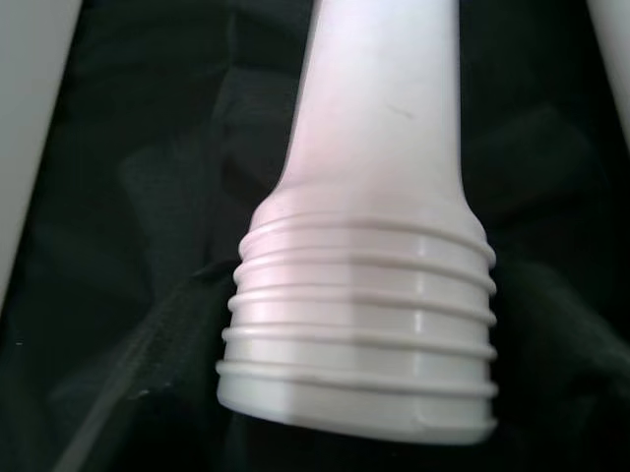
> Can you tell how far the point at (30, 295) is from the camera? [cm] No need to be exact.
About 12 cm.
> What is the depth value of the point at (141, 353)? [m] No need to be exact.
About 0.06 m.
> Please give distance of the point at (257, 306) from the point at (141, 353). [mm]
About 20 mm.
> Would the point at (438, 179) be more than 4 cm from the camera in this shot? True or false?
True.
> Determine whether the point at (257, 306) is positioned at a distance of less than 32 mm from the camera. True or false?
False.
